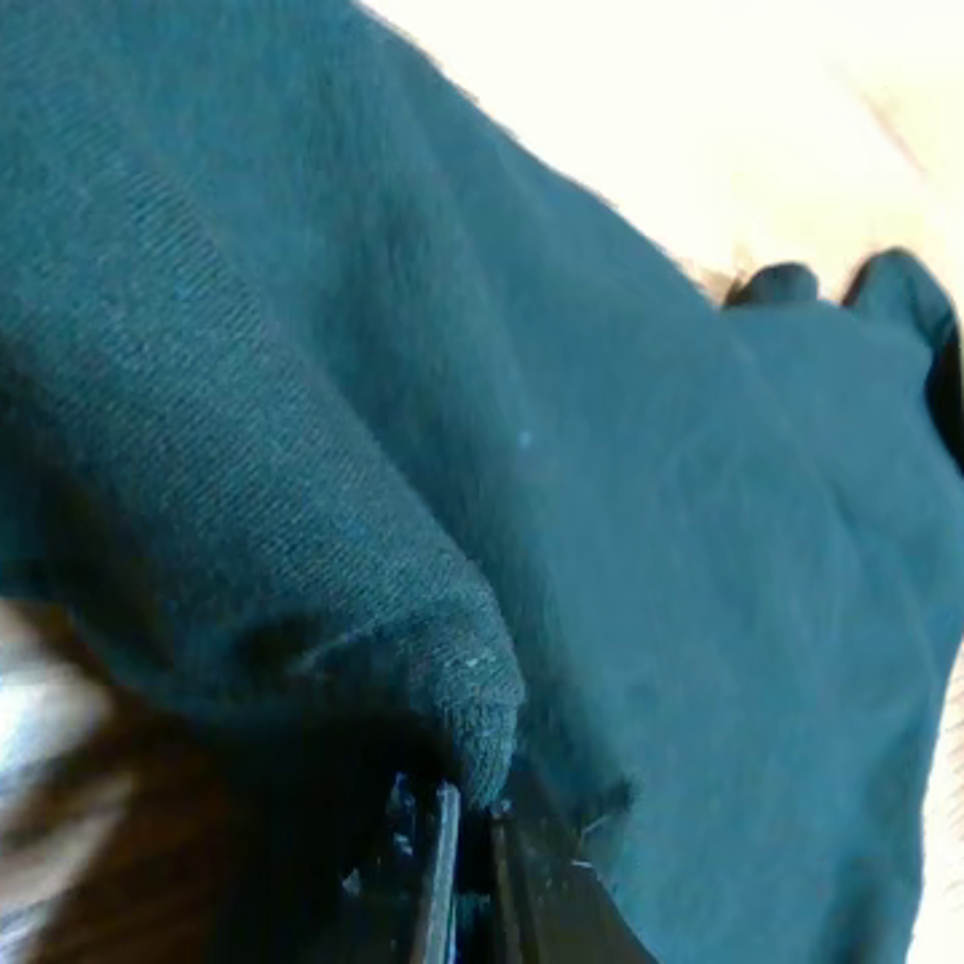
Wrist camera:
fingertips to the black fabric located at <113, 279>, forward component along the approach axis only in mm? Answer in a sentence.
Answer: To be level with the black fabric located at <113, 279>, the gripper must still advance 28 millimeters.
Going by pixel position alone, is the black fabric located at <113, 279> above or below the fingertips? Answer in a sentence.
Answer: In the picture, the black fabric located at <113, 279> is above the fingertips.
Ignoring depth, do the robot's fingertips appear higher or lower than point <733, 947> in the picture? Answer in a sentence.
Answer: In the picture, the robot's fingertips appear higher than point <733, 947>.
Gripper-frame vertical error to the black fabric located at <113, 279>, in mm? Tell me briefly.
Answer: It's 50 millimeters up.
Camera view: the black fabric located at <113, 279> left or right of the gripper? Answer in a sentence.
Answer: To bring the tool in line with the black fabric located at <113, 279>, nudge it left.
